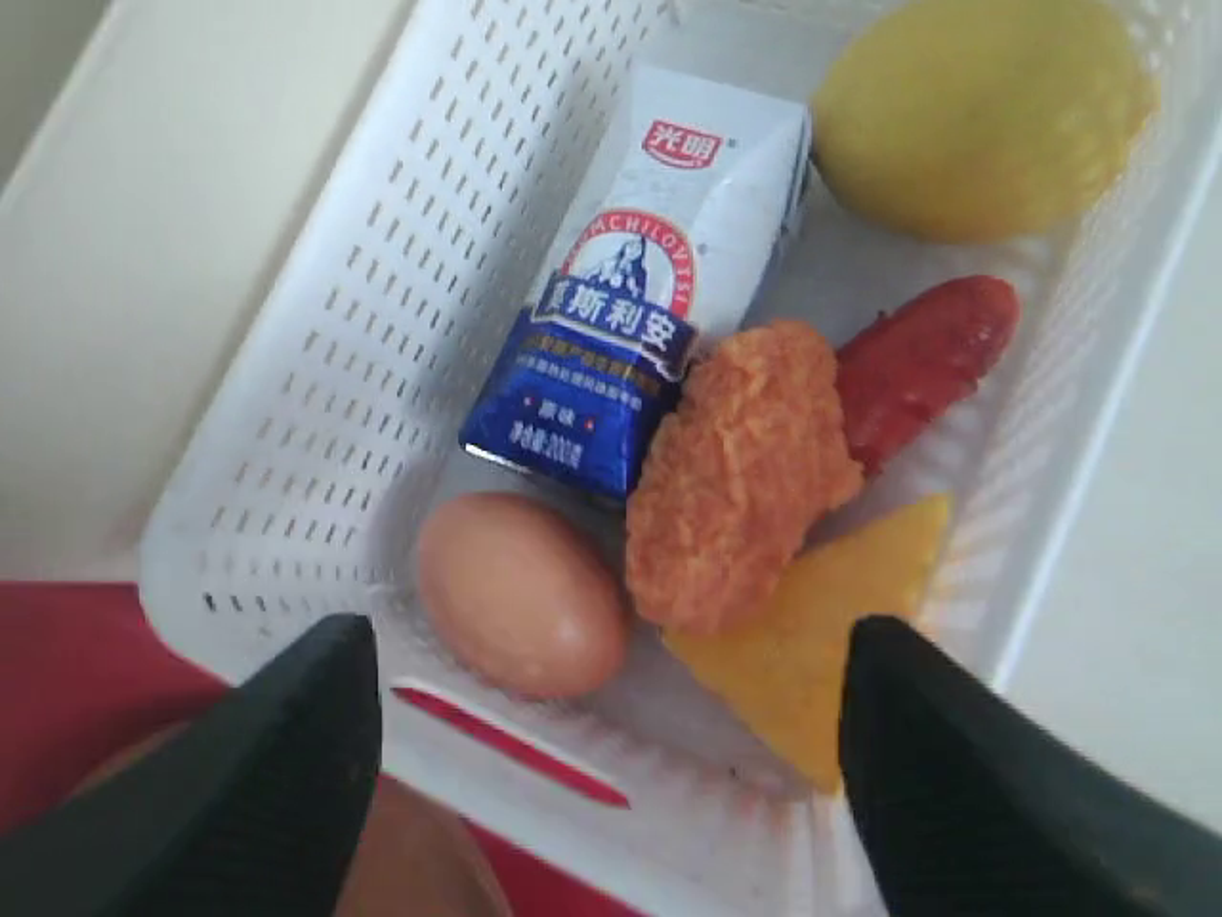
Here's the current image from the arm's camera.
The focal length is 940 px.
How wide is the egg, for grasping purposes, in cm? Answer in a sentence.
The width of the egg is 4.0 centimetres.
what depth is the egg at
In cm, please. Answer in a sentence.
Relative to the camera, the egg sits at a depth of 20.9 centimetres.
